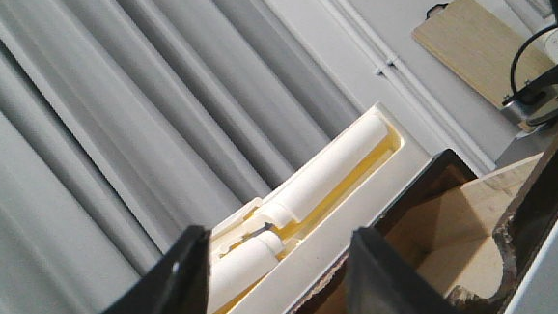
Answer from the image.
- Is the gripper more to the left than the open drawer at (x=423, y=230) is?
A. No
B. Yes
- B
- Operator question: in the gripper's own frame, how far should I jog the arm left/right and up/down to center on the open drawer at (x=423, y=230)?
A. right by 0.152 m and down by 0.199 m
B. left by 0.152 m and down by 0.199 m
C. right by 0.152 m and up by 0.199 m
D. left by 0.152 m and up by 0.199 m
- A
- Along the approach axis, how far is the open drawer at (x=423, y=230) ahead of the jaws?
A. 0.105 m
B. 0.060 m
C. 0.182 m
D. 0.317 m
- D
